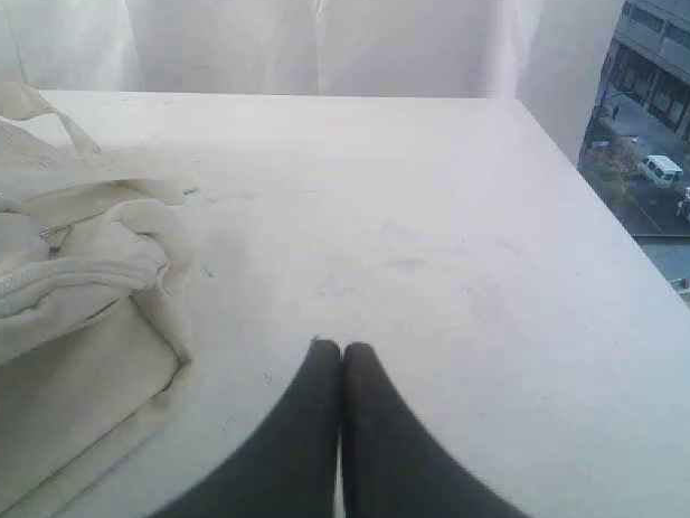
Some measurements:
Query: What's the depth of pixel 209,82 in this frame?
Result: About 756mm.
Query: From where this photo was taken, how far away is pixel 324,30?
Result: About 725mm.
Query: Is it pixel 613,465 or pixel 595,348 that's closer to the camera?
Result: Pixel 613,465.
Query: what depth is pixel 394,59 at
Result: About 756mm.
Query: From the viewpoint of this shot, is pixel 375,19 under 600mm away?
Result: No.
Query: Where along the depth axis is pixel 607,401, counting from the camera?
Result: About 326mm.
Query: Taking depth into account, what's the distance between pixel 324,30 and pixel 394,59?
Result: About 104mm.
